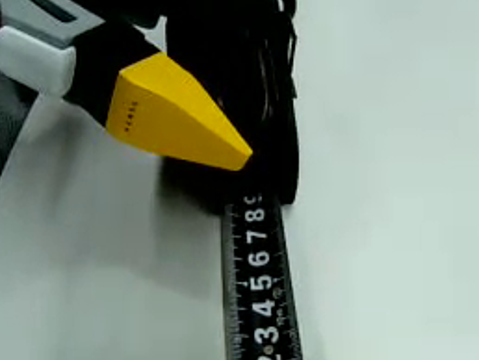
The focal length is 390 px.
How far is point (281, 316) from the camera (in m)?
0.12
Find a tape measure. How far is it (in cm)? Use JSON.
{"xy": [264, 355], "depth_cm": 10.9}
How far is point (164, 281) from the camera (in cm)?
15.4
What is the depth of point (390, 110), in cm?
19.7
